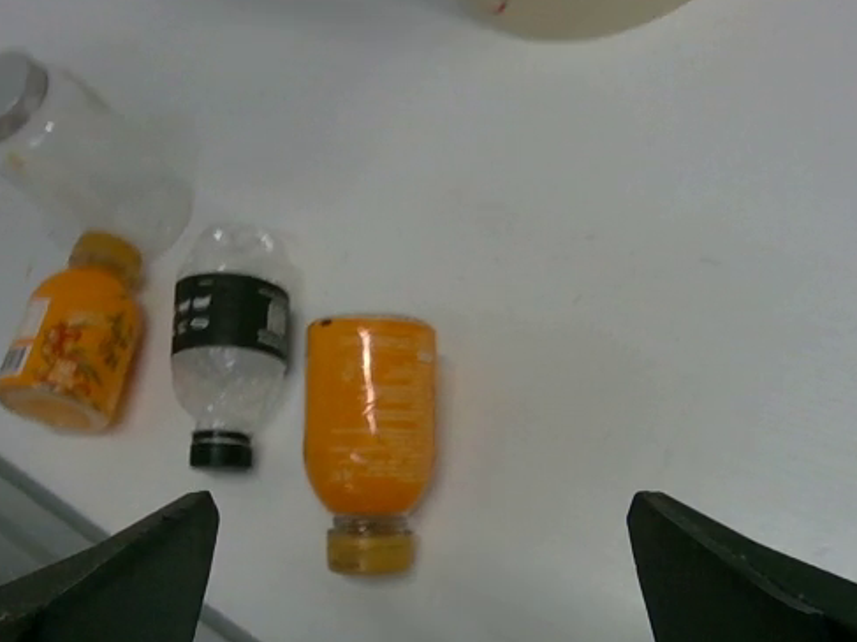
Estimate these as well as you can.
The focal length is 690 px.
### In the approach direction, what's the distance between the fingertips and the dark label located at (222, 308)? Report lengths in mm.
197 millimetres

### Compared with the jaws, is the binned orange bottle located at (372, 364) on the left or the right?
left

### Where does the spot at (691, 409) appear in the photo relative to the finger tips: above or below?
above

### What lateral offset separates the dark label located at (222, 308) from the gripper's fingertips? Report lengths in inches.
left: 4.1 inches

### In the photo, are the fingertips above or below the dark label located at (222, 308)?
below

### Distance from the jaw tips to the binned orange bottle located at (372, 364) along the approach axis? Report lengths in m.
0.135 metres

